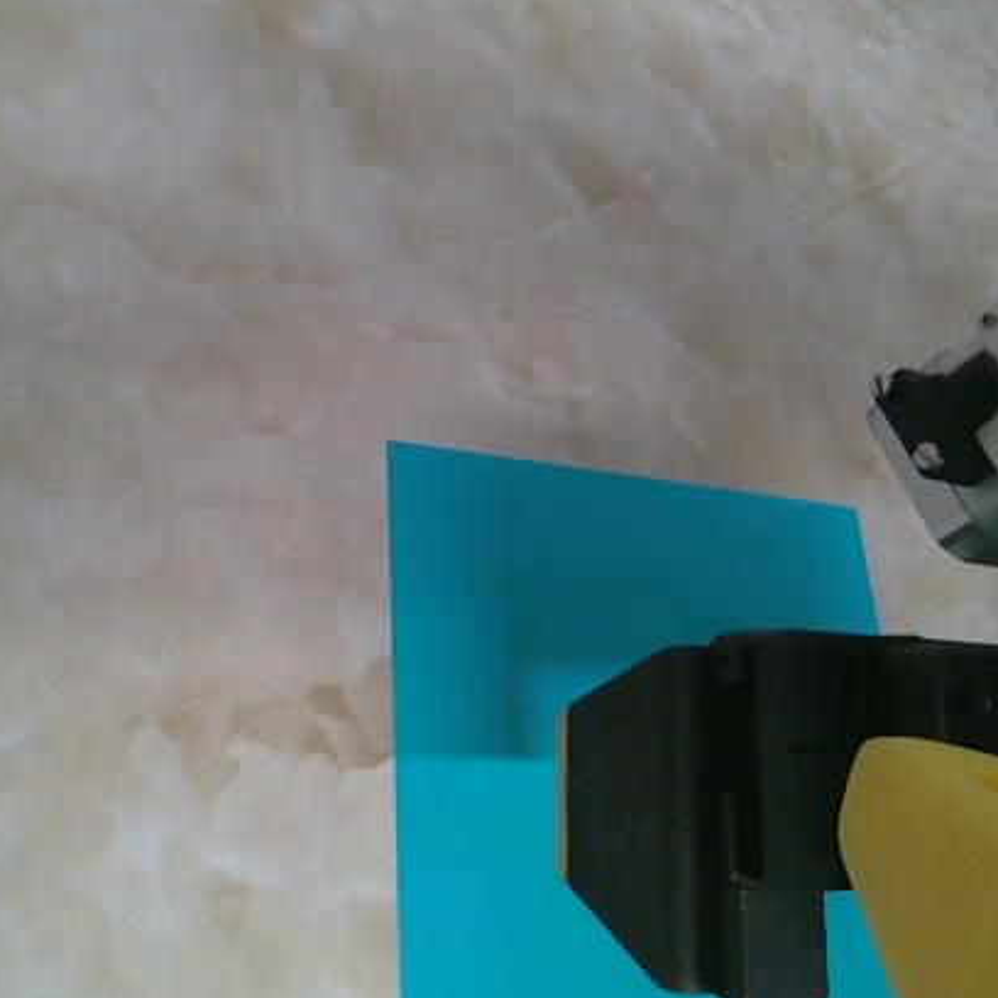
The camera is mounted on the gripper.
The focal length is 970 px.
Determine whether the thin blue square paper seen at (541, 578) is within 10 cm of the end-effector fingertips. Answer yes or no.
No

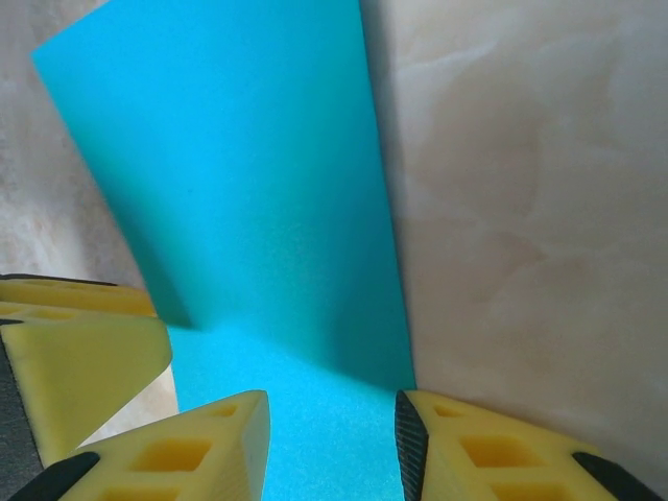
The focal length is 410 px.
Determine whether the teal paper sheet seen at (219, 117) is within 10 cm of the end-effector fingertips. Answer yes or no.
Yes

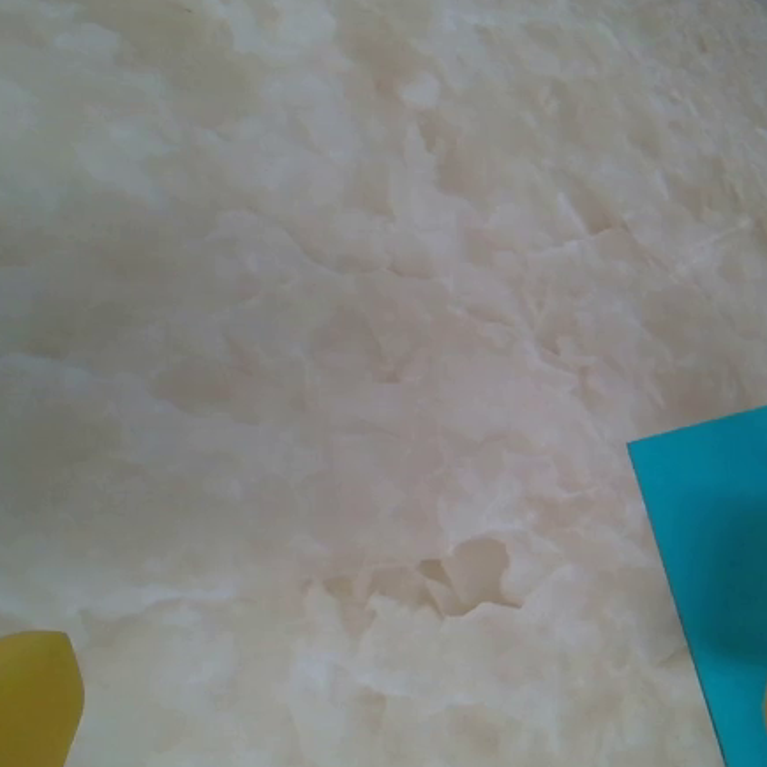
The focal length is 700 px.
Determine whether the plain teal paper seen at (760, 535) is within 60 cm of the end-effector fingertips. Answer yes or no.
Yes

